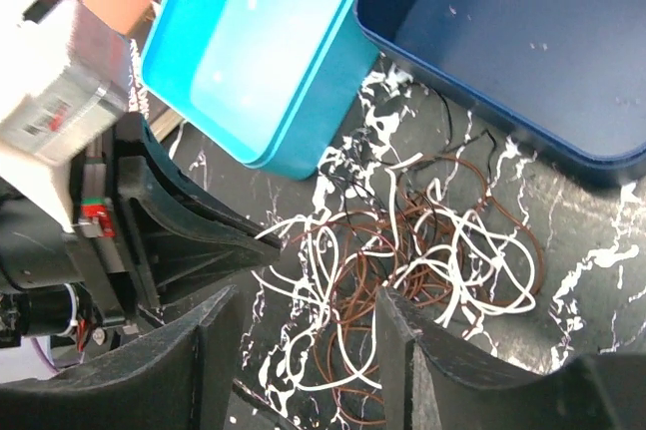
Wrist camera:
Operator: Is the dark blue tray @ <591, 75> located at the right of the gripper, in this picture? (Y/N)
Robot: Y
Operator: The dark blue tray @ <591, 75> — how far ahead of the fingertips along the approach axis?
Robot: 14.0 cm
